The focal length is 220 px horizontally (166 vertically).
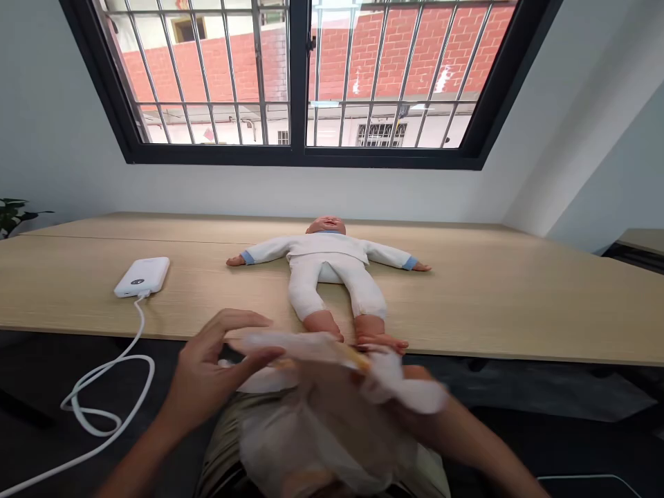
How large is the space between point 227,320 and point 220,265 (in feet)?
1.208

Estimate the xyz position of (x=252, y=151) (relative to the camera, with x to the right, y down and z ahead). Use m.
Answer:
(-0.327, -0.530, 0.855)

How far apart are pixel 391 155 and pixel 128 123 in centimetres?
104.0

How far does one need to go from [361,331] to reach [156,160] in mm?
1117

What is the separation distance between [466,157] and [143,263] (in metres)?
1.186

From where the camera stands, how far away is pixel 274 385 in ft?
0.828

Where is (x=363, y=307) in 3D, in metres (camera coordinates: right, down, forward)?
(0.045, 0.115, 0.333)

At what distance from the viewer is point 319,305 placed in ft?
1.088

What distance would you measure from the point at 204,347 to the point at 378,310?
9.27 inches

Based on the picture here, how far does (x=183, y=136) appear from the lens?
14.931 feet

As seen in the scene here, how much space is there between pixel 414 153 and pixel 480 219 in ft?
1.703

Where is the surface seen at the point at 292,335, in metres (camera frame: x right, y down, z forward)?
(-0.034, 0.094, 0.177)

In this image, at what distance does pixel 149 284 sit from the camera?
373 millimetres

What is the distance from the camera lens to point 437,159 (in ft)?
3.177

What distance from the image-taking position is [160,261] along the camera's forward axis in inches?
17.52

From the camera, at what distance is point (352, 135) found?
428.0cm

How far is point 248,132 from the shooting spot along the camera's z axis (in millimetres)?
4537

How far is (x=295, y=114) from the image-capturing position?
2.543ft
